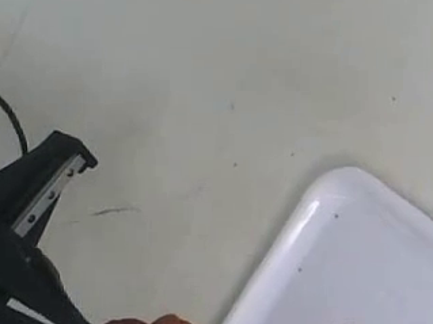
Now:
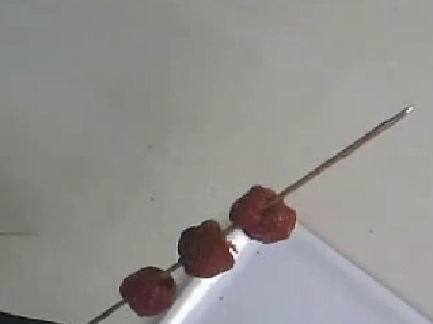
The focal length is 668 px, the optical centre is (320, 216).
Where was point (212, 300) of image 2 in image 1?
[292, 270]
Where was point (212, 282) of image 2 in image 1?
[291, 252]
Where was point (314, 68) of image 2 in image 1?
out of view
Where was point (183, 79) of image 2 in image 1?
[264, 28]
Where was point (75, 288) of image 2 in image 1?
[167, 260]
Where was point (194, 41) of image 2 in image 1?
out of view
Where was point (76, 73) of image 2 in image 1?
[168, 37]
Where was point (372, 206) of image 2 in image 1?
out of view
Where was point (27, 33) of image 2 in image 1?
[128, 1]
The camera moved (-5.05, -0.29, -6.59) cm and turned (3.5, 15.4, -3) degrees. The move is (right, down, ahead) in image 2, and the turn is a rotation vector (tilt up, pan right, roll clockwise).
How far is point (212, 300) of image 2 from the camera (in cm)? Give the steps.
Same point in image 1: (292, 270)
Lens distortion: small
Corrected for the turn = (292, 270) rotated by (-3.5, -15.4, 3) degrees = (101, 309)
Shift in x = 101 − 212 = -111 px
Pixels from centre = 101 − 320 = -219 px
Depth = (focal length × move right − pixels from centre × move ahead) ÷ shift = (668 × (-5.05) − (-219) × (-6.59)) ÷ (-111) = (-3373.4 − 1443.21) ÷ (-111) = -4816.61 ÷ (-111) = 43.4 cm
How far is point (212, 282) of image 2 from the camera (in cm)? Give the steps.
Same point in image 1: (291, 252)
Lens distortion: small
Corrected for the turn = (291, 252) rotated by (-3.5, -15.4, 3) degrees = (101, 290)
Shift in x = 101 − 212 = -111 px
Pixels from centre = 101 − 320 = -219 px
Depth = (focal length × move right − pixels from centre × move ahead) ÷ shift = (668 × (-5.05) − (-219) × (-6.59)) ÷ (-111) = (-3373.4 − 1443.21) ÷ (-111) = -4816.61 ÷ (-111) = 43.4 cm
